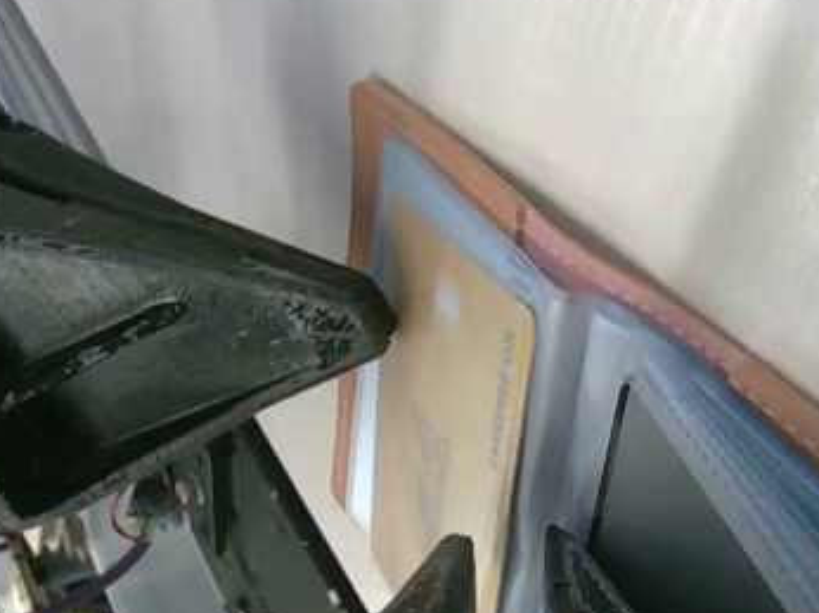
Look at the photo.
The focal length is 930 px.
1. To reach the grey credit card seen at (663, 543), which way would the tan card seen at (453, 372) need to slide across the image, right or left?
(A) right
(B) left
A
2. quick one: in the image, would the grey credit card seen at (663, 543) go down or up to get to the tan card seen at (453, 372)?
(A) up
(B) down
A
